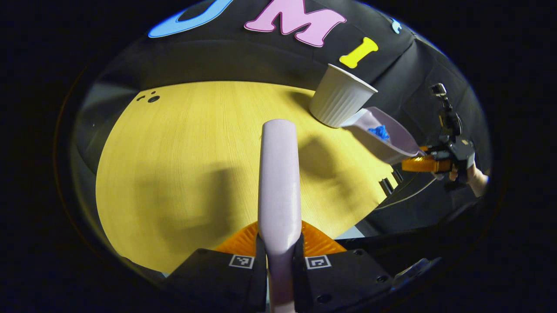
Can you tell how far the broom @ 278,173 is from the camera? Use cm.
Roughly 11.8 centimetres.

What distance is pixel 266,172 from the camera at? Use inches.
Looks like 4.7 inches.

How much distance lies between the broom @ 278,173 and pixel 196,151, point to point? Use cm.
My estimate is 23.9 centimetres.

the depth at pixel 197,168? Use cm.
It's roughly 25.3 centimetres from the lens.

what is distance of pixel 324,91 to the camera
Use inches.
Looks like 15.7 inches.

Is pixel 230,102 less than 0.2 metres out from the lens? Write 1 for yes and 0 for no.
0

